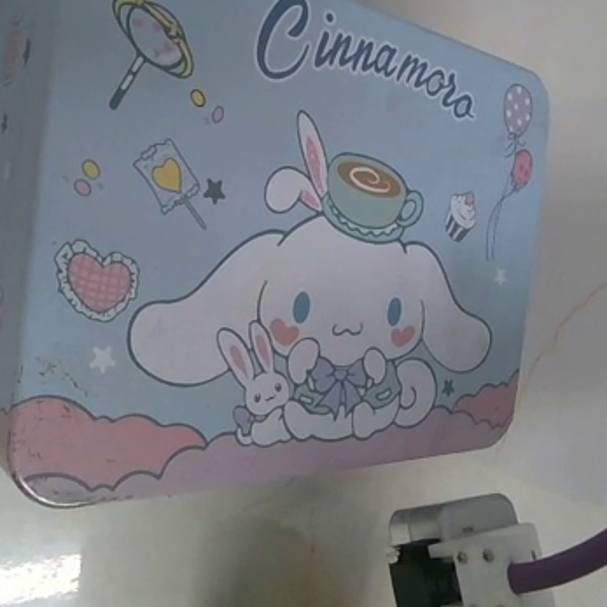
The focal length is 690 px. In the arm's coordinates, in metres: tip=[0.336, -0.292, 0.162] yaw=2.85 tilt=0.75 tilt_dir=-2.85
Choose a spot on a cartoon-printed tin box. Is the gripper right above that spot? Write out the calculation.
Cartoon-printed tin box: at (263, 224)
Going straight down, the gripper lands at: (79, 405)
Error right in the picture ≈ 0.048 m
Error up in the picture ≈ 0.037 m
Picture right, in the arm's axes = (cos(yaw), sin(yaw)) = (cos(2.85), sin(2.85)) = (-0.958, 0.287)
Picture up, in the arm's axes = (-sin(yaw), cos(yaw)) = (-0.287, -0.958)
Move = error right × picture right + error up × picture up = 0.048 × (-0.958, 0.287) + 0.037 × (-0.287, -0.958) = (-0.057, -0.022) m
Goal = tip + move = (0.336, -0.292) + (-0.057, -0.022) = (0.279, -0.314) m
Distance to move = √((-0.057)² + (-0.022)²) = 0.061 m
Lined up (within 0.02 m)? 0.061 ≥ 0.02, so no
